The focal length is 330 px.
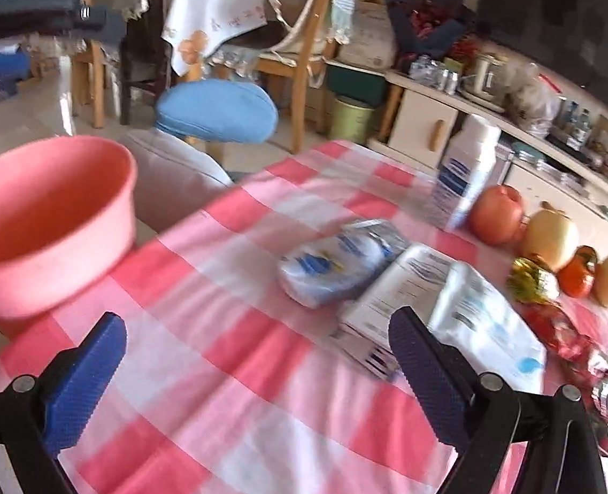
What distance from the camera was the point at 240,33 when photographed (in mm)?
1201

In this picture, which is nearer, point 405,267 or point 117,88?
point 405,267

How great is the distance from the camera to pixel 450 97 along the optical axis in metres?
1.147

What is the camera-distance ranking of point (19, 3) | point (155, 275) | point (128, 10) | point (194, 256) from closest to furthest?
1. point (19, 3)
2. point (155, 275)
3. point (194, 256)
4. point (128, 10)

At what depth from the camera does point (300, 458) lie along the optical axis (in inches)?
6.36

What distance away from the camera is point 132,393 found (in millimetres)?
166

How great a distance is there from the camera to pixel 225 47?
119.2 centimetres

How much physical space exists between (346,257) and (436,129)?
1234 millimetres

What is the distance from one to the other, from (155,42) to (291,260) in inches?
49.27

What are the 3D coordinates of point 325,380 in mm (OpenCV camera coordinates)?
(17, 88, 205)

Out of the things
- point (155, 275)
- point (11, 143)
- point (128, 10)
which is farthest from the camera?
point (11, 143)

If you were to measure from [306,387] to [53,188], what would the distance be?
336mm

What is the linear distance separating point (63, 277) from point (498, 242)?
444 millimetres

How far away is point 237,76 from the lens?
1350 mm

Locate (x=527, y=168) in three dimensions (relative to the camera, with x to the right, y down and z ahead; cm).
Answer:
(96.2, -30.0, 112.5)

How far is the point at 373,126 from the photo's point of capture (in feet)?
4.929

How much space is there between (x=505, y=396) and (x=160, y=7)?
4.577 feet

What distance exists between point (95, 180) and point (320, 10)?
113.8 centimetres

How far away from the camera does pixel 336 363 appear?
0.217 meters

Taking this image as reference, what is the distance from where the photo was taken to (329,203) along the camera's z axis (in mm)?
363

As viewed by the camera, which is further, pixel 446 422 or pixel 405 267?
pixel 405 267

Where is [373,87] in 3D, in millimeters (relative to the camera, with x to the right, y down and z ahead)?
(338, -713, 1352)

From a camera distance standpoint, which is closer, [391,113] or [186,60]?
[186,60]
